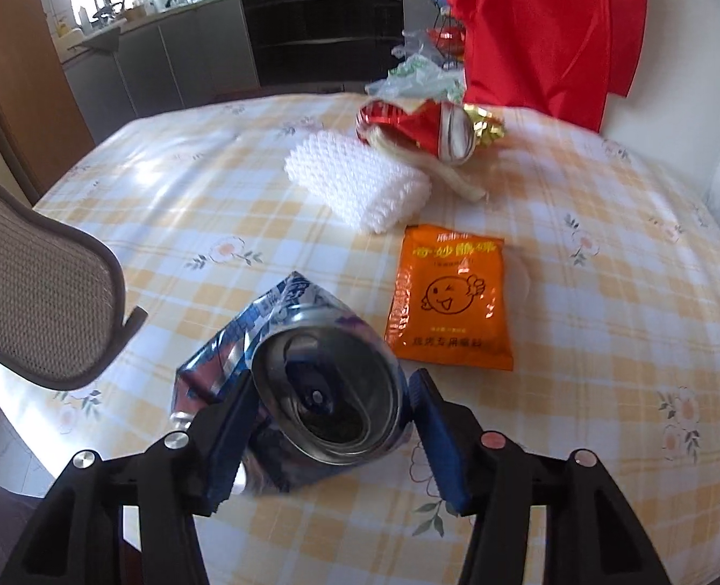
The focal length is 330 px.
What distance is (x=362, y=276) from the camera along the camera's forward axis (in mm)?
234

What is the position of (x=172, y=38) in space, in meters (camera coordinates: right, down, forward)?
(-0.988, -1.404, 1.184)

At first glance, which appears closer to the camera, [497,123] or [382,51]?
[497,123]

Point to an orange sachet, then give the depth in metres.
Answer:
[448,300], 0.202 metres

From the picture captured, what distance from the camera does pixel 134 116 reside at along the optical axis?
1150 mm

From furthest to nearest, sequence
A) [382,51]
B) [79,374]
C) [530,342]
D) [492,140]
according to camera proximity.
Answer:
[382,51] > [492,140] > [530,342] > [79,374]

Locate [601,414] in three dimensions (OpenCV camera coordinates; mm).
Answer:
(157, 77, 160)

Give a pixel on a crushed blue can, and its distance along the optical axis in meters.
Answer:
(303, 381), 0.096 meters

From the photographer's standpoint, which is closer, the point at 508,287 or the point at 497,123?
the point at 508,287

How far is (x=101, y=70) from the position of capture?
0.844 m

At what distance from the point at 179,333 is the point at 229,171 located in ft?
0.691

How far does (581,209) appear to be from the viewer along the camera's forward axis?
0.908ft

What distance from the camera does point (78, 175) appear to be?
0.416m

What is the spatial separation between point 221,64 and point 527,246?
7.100ft

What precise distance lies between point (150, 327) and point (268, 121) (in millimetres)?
339

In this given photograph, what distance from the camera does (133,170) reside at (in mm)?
378

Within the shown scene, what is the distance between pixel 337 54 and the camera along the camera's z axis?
150.8 cm

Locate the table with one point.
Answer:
[604,327]

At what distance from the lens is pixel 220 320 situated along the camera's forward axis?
21.6 centimetres

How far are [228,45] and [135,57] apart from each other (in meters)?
0.652
